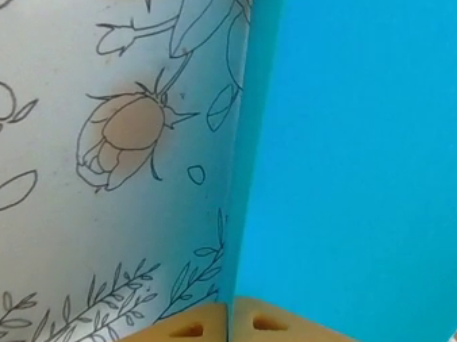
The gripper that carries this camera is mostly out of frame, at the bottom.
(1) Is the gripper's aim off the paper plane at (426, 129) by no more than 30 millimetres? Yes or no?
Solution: no
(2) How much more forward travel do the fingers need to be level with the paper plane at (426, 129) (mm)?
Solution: 23 millimetres
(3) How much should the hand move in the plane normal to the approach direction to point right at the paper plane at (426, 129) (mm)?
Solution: 38 millimetres to the right; 28 millimetres up
